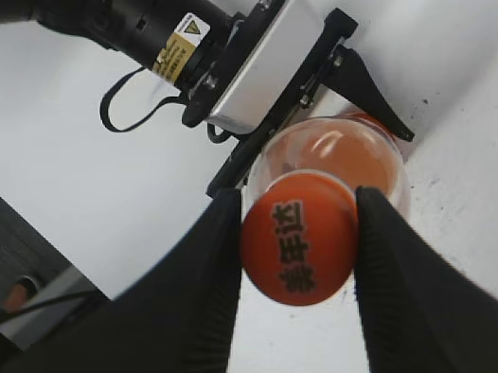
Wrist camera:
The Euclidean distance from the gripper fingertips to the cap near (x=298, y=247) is 0.013 m.
